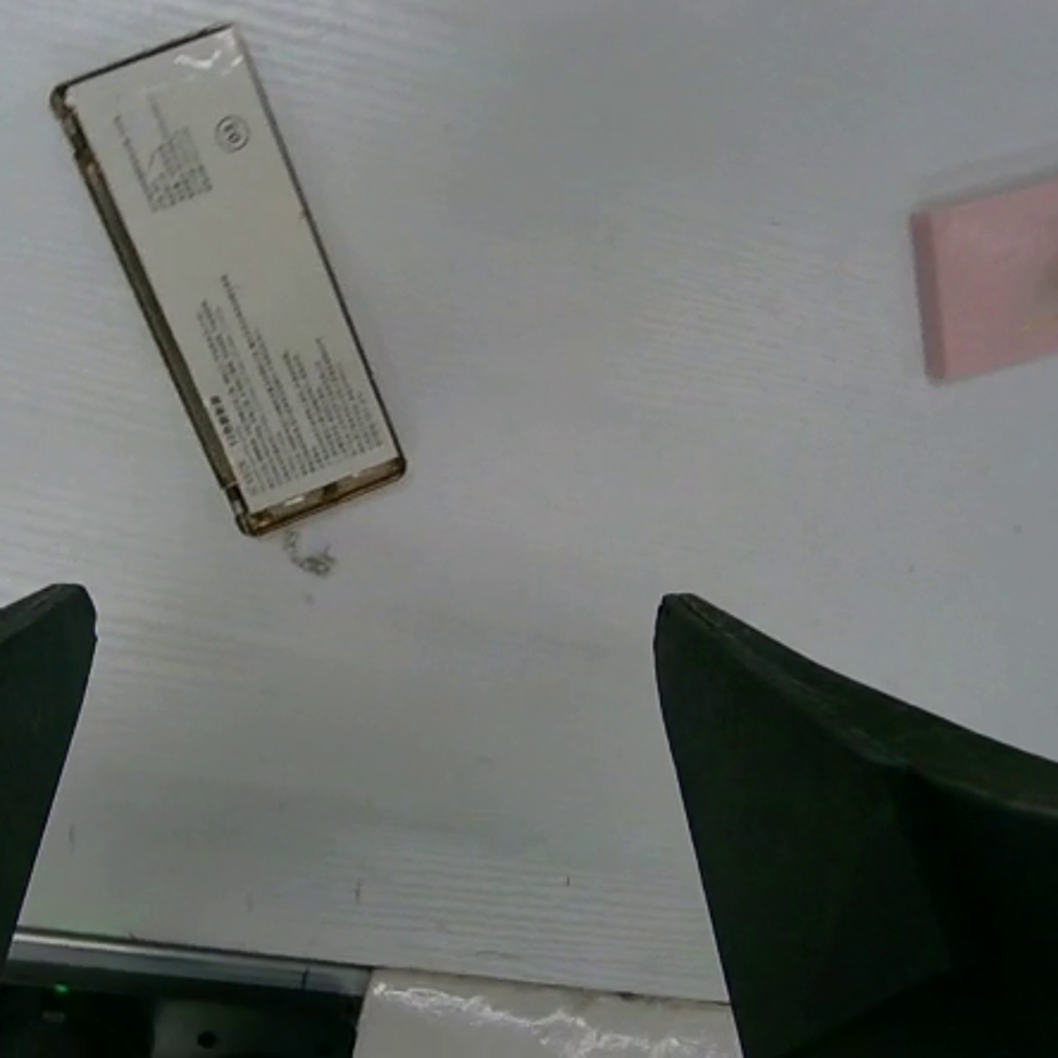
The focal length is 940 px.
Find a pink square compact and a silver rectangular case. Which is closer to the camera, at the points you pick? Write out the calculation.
Pink square compact: at (1037, 265), depth ≈ 27.8 cm
Silver rectangular case: at (227, 277), depth ≈ 24.8 cm
Depths: 24.8 < 27.8
Closer: silver rectangular case
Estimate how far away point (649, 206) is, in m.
0.268
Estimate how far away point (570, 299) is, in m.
0.272
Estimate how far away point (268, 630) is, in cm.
28.3
